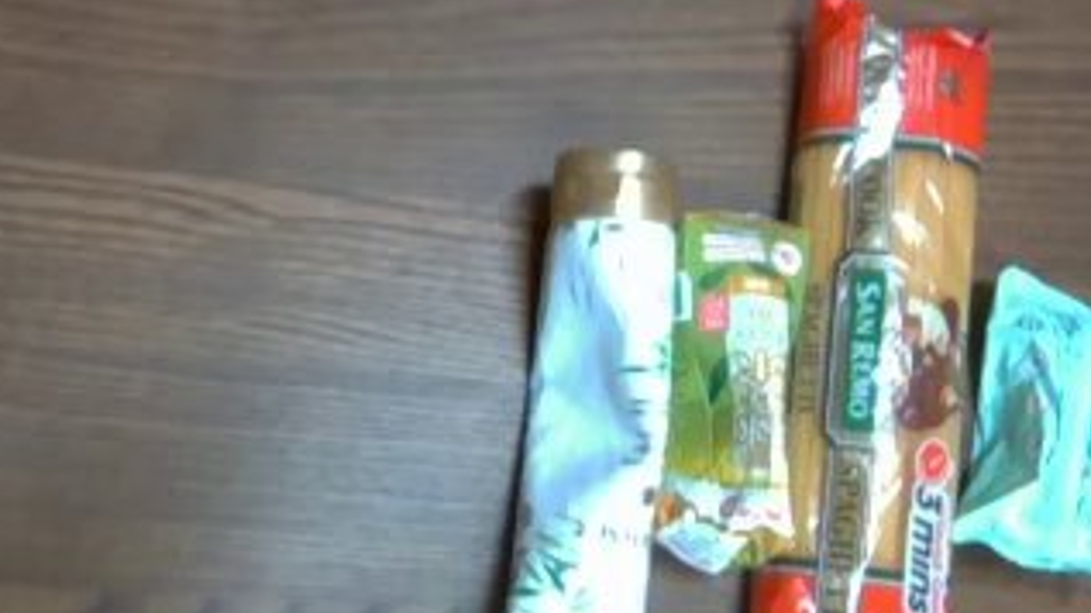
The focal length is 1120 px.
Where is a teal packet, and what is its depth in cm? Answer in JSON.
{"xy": [1037, 507], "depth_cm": 46.5}
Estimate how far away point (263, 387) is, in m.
0.436
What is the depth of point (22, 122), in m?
0.425
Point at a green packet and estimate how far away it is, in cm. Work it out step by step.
Pixel: (724, 521)
Opposite edges: (722, 570), (740, 216)
Apparent size = √((740 − 722)² + (570 − 216)²) = 354 px
True size ≈ 13.9 cm
Depth = focal length × true size / apparent size = 1120 × 13.9 / 354 = 44.0 cm
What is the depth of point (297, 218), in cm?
44.4
